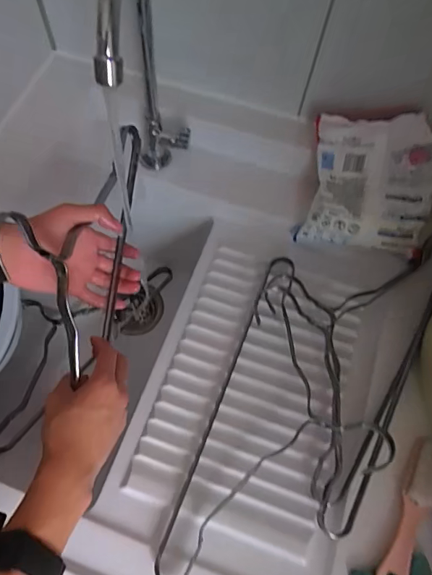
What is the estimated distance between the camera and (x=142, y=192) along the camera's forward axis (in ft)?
2.042

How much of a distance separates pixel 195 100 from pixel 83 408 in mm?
446

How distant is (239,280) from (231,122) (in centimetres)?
22.6

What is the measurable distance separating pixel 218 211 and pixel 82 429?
14.85 inches

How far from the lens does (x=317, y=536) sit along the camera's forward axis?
42.9 centimetres

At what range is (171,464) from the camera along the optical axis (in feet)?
1.487

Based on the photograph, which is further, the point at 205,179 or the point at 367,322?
the point at 205,179

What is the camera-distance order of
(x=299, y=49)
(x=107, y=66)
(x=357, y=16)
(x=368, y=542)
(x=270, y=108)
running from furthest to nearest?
(x=270, y=108), (x=299, y=49), (x=357, y=16), (x=368, y=542), (x=107, y=66)

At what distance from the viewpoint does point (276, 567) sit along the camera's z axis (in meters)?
0.412

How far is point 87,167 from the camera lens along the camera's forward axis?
1.997 feet

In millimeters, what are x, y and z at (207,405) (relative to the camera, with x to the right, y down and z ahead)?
(-10, 140, 487)

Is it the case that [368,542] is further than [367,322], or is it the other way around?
[367,322]

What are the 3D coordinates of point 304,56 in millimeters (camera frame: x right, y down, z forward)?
(108, -284, 542)

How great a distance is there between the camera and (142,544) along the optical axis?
0.410 metres

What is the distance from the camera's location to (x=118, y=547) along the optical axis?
0.407 metres

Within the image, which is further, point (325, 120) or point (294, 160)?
point (294, 160)

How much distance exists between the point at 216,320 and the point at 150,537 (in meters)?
0.261

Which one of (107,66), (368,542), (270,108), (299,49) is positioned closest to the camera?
(107,66)

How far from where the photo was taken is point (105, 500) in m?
0.433

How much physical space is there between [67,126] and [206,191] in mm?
230

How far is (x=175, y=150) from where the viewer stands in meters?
0.609

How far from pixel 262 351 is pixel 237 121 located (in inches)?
12.80

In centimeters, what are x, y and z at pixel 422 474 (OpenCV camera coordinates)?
(21.7, 19.8, 43.8)
